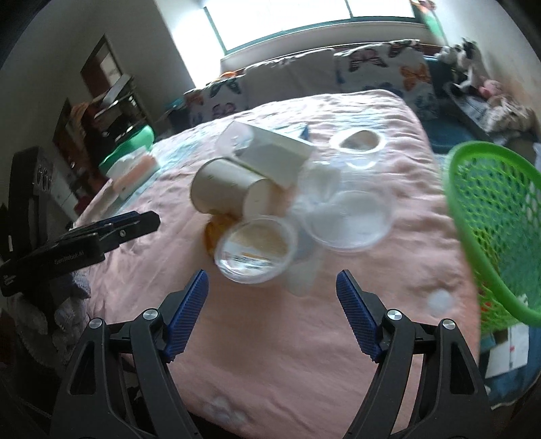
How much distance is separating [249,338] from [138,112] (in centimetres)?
239.8

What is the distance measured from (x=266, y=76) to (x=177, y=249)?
47.25 inches

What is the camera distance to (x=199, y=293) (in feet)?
0.32

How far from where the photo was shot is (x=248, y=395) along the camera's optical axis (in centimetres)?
11.1

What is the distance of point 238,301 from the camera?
173 mm

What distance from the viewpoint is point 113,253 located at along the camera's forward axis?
300mm

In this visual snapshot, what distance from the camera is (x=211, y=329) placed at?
16.0 centimetres

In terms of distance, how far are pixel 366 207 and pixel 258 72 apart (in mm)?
1244

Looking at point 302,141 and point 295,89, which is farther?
point 295,89

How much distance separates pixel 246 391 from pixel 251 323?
0.194ft

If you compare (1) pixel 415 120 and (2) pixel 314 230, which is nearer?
(2) pixel 314 230

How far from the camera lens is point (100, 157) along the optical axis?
1251mm

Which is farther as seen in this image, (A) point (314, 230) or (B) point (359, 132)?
(B) point (359, 132)

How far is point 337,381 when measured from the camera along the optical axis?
4.04 inches

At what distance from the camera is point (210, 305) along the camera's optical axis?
178 millimetres

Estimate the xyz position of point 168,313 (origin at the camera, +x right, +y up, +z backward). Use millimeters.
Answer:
(-44, -41, -74)

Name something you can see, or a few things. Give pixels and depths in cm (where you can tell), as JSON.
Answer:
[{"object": "paper cup", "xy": [230, 191], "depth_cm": 20.6}, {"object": "white box", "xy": [274, 154], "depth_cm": 25.8}, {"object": "green basket", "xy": [490, 216]}, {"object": "round clear container", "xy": [255, 250]}]

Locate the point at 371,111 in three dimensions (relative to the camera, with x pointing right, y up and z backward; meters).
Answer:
(0.205, 0.217, -0.353)
